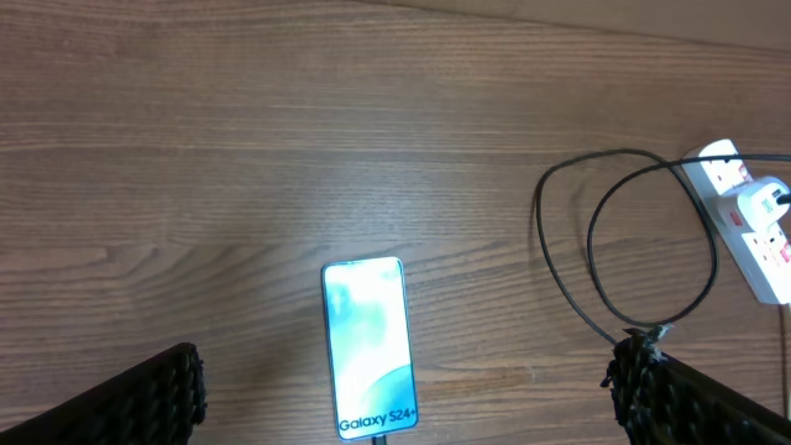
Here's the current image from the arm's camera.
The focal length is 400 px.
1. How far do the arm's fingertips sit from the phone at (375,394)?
About 29.6cm
